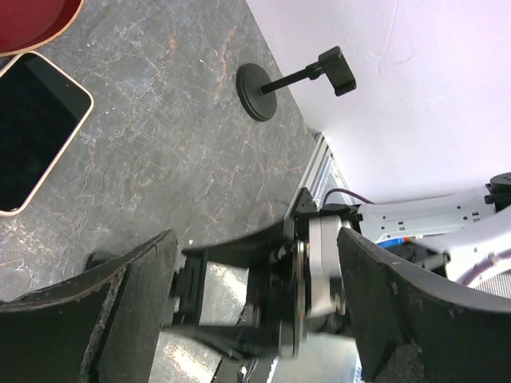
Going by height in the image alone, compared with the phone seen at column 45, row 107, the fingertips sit lower.
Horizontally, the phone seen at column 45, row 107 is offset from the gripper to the left.
